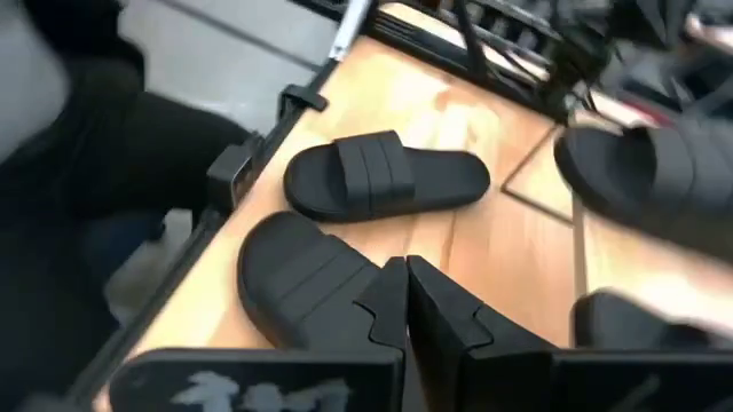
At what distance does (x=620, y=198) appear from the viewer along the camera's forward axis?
0.914ft

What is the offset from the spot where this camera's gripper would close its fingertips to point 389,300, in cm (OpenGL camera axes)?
(-0.6, -0.1, 3.4)

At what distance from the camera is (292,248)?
1.043 feet

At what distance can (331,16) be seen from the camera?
0.63 meters

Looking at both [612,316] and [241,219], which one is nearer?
[612,316]

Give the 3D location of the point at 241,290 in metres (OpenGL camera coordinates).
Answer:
(-0.109, -0.072, -0.313)

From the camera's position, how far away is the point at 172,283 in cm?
31.5

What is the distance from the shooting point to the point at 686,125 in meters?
0.30

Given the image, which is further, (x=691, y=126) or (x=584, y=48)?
(x=584, y=48)

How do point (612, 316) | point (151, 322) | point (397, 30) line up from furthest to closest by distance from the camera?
point (397, 30)
point (151, 322)
point (612, 316)

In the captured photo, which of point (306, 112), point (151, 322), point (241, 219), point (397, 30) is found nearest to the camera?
point (151, 322)

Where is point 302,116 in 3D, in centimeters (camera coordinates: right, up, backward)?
(-8.5, 11.6, -47.8)

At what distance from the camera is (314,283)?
0.29 metres

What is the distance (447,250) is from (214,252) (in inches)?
9.47

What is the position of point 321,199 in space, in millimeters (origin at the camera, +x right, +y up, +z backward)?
(-49, 6, -378)

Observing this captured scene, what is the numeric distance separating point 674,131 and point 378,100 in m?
0.35

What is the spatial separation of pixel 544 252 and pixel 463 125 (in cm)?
22.3

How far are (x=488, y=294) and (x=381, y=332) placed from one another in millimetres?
360

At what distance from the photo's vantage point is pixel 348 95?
526mm

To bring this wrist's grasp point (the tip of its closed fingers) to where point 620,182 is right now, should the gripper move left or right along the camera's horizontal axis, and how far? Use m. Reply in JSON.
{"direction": "right", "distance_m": 0.185}

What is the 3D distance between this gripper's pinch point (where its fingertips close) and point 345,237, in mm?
280

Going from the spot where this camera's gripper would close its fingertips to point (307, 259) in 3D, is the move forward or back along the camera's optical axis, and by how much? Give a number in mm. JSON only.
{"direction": "forward", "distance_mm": 196}

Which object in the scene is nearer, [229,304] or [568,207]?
[229,304]

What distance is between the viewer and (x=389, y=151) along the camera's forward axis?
1.302 feet

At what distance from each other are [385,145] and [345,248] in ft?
0.45

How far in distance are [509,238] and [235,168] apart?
31.9 cm

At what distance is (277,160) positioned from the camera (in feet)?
1.39
